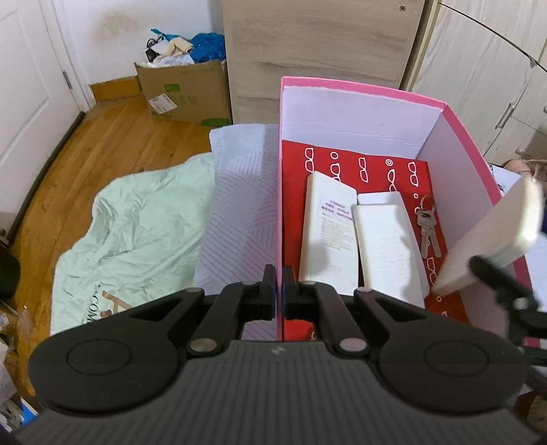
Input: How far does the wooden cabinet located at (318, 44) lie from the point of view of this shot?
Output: Depth: 502 mm.
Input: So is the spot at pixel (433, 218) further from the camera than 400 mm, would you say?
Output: No.
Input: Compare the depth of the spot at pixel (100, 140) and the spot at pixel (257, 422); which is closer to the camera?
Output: The spot at pixel (257, 422) is closer.
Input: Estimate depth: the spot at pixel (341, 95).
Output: It's about 252 mm away.
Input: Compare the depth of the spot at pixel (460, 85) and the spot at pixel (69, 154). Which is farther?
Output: That would be the spot at pixel (69, 154).
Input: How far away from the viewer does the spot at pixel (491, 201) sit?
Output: About 178 mm from the camera.
